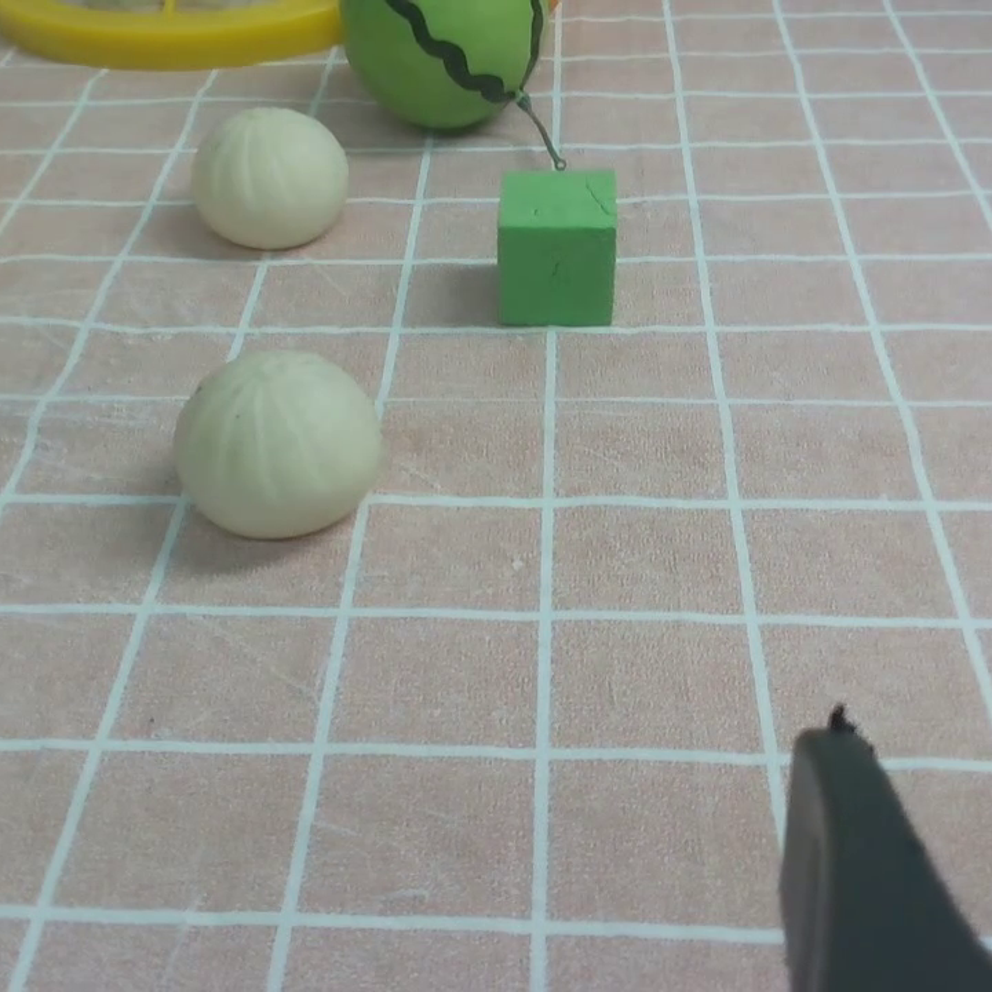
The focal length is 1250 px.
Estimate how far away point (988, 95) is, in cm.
50.1
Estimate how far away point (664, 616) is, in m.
0.304
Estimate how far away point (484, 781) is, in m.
0.272
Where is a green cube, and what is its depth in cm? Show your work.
Location: (560, 204)
Edge pixels: (557, 171), (557, 325)
Apparent size = 325 − 171 = 154 px
Physical size ≈ 4.9 cm
Depth = focal length × physical size / apparent size = 1250 × 4.9 / 154 = 39.8 cm
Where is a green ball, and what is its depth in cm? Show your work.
Location: (444, 53)
Edge pixels: (350, 65), (535, 65)
Apparent size = 535 − 350 = 185 px
Physical size ≈ 7.0 cm
Depth = focal length × physical size / apparent size = 1250 × 7.0 / 185 = 47.3 cm
